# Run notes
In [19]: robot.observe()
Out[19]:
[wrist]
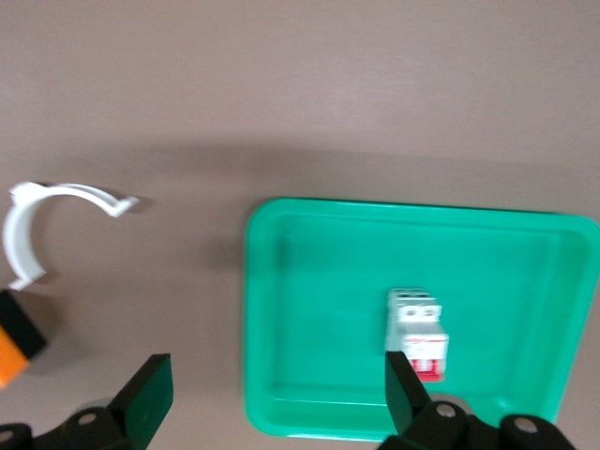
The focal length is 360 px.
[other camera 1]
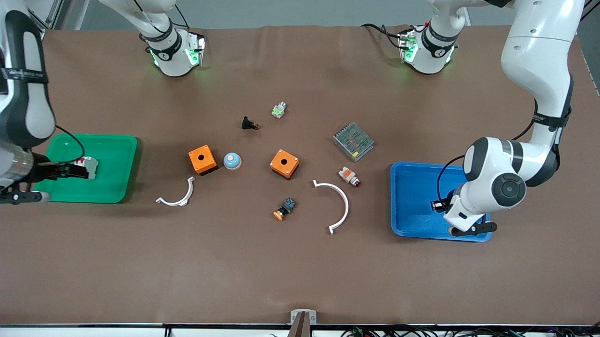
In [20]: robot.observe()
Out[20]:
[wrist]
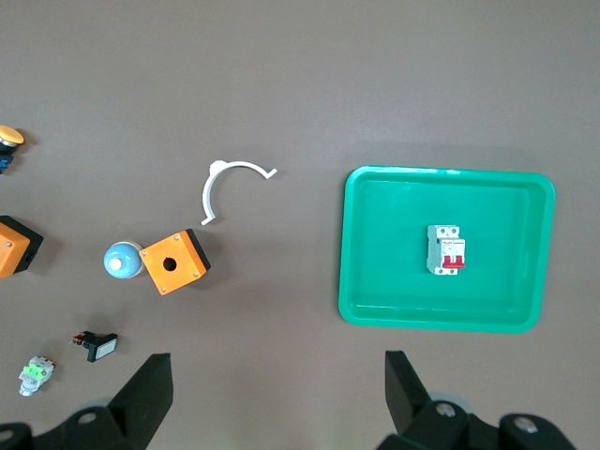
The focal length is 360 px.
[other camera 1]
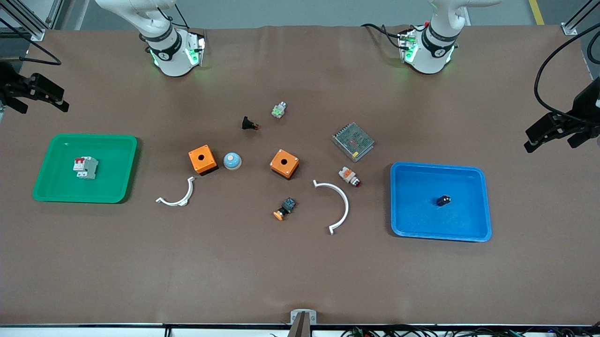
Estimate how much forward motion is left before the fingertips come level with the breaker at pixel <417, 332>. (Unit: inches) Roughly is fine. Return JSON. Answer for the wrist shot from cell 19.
{"value_in": 6}
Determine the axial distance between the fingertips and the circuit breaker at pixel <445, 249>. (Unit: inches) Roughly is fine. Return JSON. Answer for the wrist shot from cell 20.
{"value_in": 15}
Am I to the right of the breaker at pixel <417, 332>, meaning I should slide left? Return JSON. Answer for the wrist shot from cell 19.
{"value": false}
